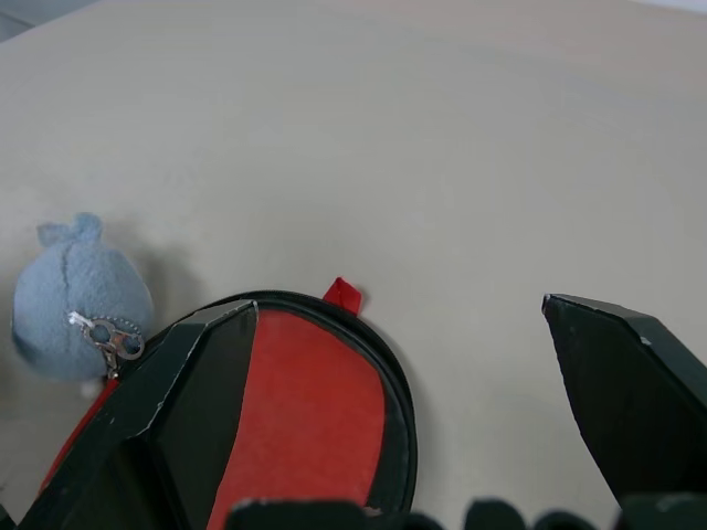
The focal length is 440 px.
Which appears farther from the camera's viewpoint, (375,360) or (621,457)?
(375,360)

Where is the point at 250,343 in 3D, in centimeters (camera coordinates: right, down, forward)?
(-2.2, 1.8, 9.8)

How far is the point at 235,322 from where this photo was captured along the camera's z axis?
0.09m

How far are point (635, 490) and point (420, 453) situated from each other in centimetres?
16.0

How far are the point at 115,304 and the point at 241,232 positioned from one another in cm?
10.6

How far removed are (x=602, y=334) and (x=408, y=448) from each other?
160mm

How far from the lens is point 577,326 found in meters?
0.09

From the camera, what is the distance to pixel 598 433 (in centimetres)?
8.1

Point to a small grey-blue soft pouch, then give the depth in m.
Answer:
(78, 299), 0.227 m

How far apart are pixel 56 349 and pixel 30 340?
0.56 inches

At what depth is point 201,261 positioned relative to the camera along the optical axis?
0.999 ft

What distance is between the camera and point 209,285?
0.956 feet

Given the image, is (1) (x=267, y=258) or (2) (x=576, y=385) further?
(1) (x=267, y=258)

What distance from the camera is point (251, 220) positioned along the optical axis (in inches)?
12.86

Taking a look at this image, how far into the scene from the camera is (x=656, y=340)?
7.1cm

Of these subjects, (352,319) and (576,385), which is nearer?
(576,385)

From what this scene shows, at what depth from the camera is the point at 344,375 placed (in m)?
0.24

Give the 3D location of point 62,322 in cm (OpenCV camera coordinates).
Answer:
(-14.8, 3.0, 22.4)
